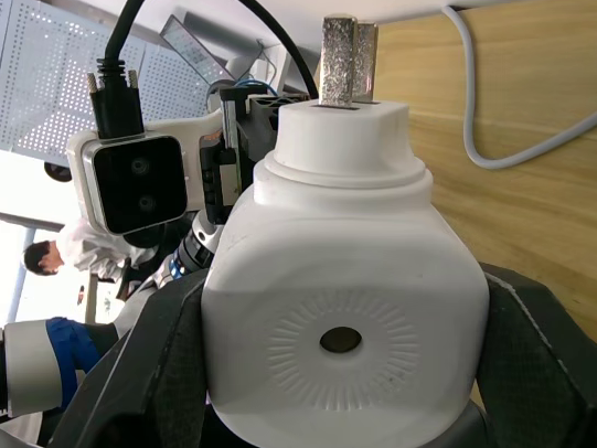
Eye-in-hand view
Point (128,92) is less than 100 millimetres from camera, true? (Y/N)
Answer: N
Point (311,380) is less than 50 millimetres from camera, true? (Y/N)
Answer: N
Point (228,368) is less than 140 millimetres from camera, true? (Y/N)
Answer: Y
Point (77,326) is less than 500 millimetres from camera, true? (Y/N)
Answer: Y
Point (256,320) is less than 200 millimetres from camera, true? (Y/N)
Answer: Y
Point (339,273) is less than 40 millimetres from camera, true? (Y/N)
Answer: N
